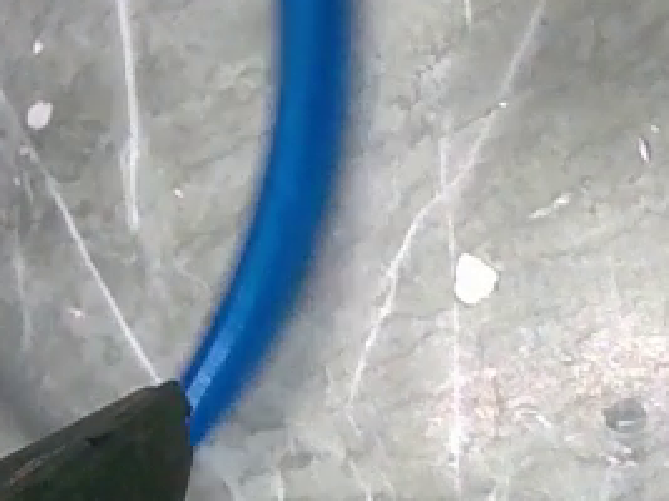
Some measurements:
Compute the norm of the vector from the surface at (439, 384) to the surface at (21, 199).
A) 4.3 inches
B) 3.0 inches
Answer:
A)
ok so the surface at (281, 291) and the surface at (539, 46), which one is further away from the camera in this shot
A) the surface at (281, 291)
B) the surface at (539, 46)
Answer:
A)
Estimate how far from the lens the surface at (276, 494) is.
A) 10.0 inches
B) 16.3 inches
C) 26.4 inches
Answer:
A)
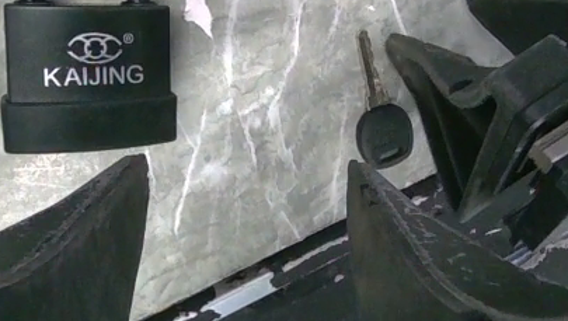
Compute the norm of the vector from the surface at (199, 276) to the surface at (174, 227).
A) 2.1 inches
B) 4.3 inches
C) 0.5 inches
D) 1.0 inches
Answer:
D)
ok so the surface at (415, 241) and the surface at (278, 122), which one is further away from the camera in this shot
A) the surface at (278, 122)
B) the surface at (415, 241)
Answer:
A)
Estimate how far from the lens the surface at (330, 223) is.
A) 46.2 inches
B) 11.1 inches
C) 94.1 inches
D) 22.6 inches
Answer:
B)
